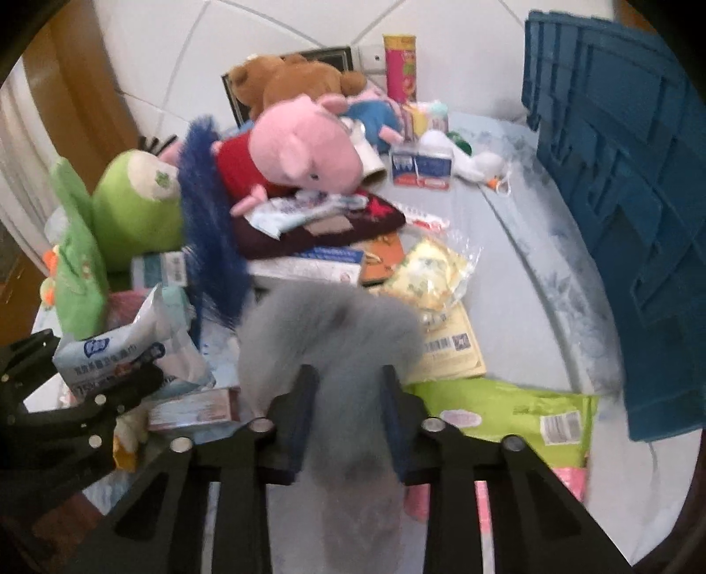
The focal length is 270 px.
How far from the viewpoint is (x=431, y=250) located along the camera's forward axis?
23.5 cm

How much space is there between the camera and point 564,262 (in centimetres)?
23.7

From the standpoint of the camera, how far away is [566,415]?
141 millimetres

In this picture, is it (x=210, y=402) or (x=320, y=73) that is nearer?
(x=210, y=402)

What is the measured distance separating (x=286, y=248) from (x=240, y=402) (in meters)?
0.14

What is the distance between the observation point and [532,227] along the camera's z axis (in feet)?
0.89

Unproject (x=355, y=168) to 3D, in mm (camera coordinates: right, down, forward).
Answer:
(8, -129, 239)

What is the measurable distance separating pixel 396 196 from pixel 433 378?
23.3cm

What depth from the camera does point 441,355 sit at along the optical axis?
0.21 meters

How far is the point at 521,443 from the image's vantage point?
0.207ft

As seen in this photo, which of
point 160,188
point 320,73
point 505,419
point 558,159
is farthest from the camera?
point 320,73

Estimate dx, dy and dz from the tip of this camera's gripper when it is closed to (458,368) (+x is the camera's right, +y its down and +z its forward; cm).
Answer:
(8.6, 1.6, 6.9)

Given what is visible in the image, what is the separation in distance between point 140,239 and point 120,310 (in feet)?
0.23

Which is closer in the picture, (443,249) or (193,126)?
(443,249)

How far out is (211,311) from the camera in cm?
23.2

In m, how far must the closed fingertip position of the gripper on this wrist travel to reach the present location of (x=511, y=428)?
0.12

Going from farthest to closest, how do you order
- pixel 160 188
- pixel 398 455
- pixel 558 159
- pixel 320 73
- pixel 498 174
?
pixel 498 174 > pixel 320 73 > pixel 558 159 > pixel 160 188 > pixel 398 455

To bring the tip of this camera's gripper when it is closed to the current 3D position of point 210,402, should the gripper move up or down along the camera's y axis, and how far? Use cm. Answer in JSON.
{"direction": "down", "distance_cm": 4.7}

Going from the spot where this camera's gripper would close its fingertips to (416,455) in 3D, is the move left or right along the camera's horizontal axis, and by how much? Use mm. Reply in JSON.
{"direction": "right", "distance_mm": 20}

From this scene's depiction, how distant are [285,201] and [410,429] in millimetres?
240

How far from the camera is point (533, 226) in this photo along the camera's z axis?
272mm

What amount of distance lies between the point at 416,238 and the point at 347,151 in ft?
0.36

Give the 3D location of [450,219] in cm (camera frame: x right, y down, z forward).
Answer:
(12.1, -9.7, 29.4)

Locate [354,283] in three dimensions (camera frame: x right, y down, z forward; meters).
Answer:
(0.006, -0.016, 0.226)

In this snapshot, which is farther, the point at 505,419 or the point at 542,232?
the point at 542,232

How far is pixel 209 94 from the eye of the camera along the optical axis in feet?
1.80

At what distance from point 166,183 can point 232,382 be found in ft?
0.65
